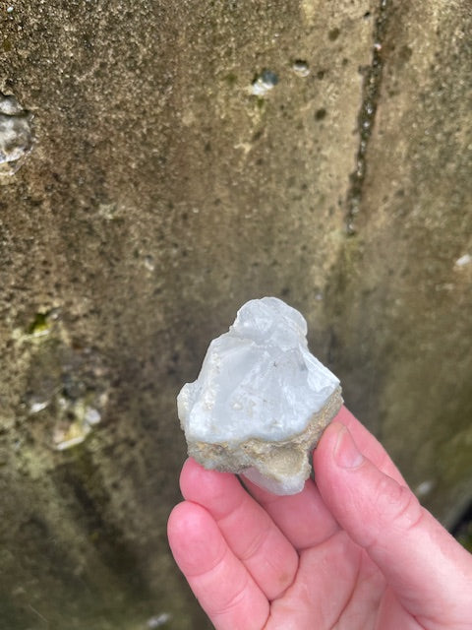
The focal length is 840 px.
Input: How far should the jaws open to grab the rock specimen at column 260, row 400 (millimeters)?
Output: It's about 50 mm across.
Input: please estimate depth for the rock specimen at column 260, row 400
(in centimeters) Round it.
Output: Depth: 27 cm.
